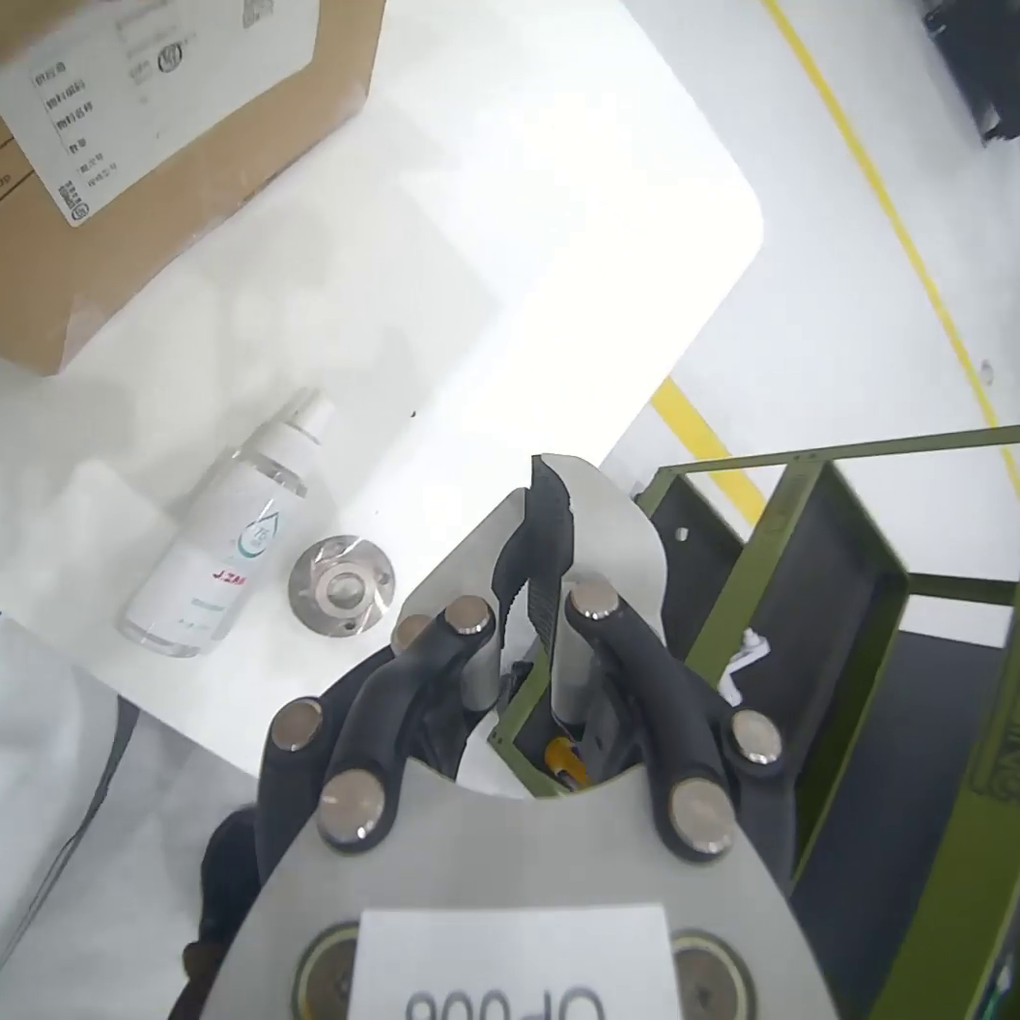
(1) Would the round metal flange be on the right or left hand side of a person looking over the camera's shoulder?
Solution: Left.
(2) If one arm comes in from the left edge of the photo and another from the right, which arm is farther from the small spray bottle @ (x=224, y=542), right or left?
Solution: Right.
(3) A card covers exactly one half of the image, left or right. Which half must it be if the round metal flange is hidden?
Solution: Left.
